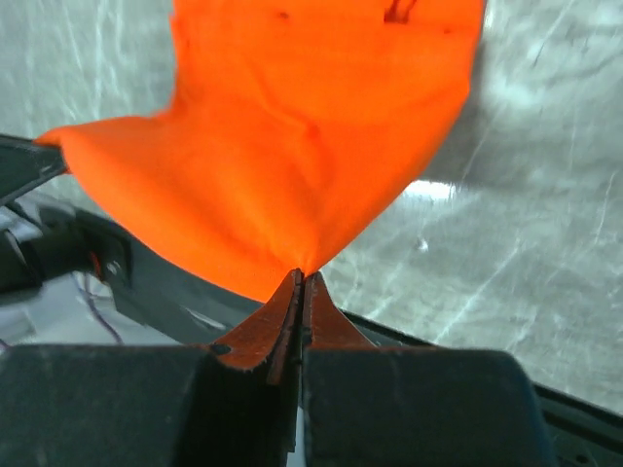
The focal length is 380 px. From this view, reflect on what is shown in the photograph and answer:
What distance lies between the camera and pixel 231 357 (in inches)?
2.68

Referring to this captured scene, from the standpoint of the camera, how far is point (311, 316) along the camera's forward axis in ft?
0.315

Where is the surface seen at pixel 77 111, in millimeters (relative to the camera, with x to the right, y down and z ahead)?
(-273, -136, 426)

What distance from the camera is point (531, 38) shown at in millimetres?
192

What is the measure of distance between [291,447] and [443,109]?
7.04 inches

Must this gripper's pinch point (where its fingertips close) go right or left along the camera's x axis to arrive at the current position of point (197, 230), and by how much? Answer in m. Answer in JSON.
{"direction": "left", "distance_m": 0.055}

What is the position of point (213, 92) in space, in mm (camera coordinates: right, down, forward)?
(-83, -109, 298)

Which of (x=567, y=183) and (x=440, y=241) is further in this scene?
(x=440, y=241)

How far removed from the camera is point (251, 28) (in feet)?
0.875

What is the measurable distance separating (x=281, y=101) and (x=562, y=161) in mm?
174

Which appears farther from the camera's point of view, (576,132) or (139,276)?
(139,276)

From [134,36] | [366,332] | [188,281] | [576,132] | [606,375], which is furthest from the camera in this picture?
[188,281]

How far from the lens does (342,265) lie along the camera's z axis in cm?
29.8

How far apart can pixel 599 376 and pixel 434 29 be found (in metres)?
0.221

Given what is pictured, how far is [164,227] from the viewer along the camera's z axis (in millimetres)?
197

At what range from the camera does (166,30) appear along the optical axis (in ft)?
1.047

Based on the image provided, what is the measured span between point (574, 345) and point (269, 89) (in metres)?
0.255

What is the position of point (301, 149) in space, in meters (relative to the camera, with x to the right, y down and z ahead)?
(-0.011, -0.050, 0.232)

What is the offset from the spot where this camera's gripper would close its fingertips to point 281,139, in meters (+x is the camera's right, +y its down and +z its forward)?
(-0.019, -0.077, 0.095)

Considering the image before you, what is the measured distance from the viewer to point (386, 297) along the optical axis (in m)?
0.285

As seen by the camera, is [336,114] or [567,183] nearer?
[567,183]

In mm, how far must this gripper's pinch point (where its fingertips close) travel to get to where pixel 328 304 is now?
43

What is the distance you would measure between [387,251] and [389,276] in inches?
0.77

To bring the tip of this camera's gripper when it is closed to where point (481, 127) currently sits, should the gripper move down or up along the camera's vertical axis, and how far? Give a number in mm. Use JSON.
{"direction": "up", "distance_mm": 78}

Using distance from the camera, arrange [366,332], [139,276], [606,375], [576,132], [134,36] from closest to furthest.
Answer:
[576,132] < [606,375] < [366,332] < [134,36] < [139,276]

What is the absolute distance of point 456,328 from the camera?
26.3 cm

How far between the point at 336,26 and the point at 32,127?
1.515 ft
